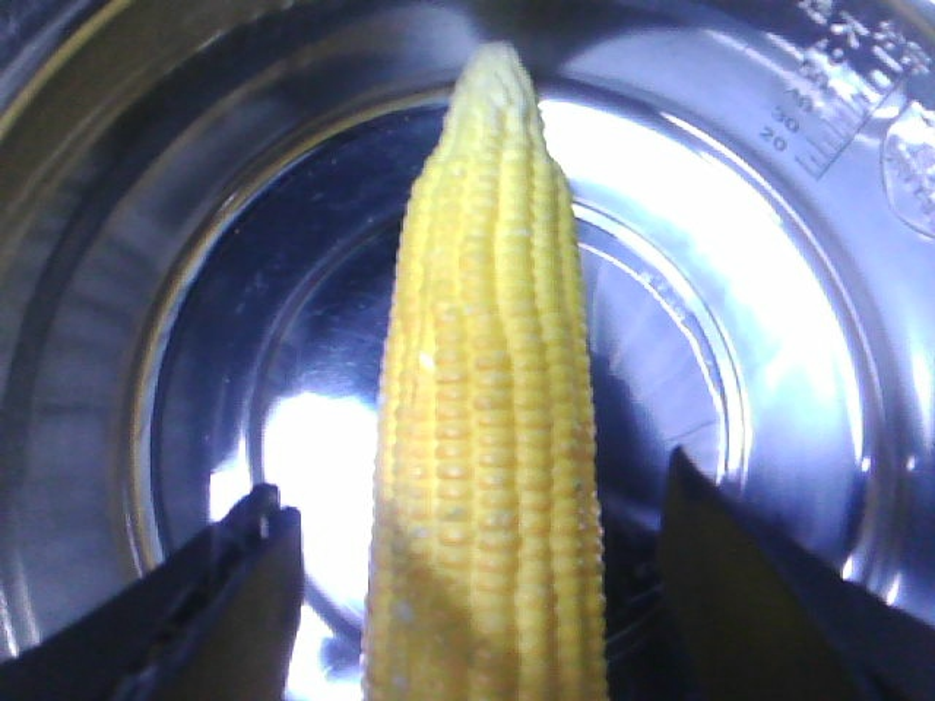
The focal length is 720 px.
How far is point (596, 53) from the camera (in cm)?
17.6
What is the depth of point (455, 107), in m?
0.176
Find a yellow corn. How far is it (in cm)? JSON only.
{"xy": [488, 440], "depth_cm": 14.3}
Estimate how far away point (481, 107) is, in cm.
16.8
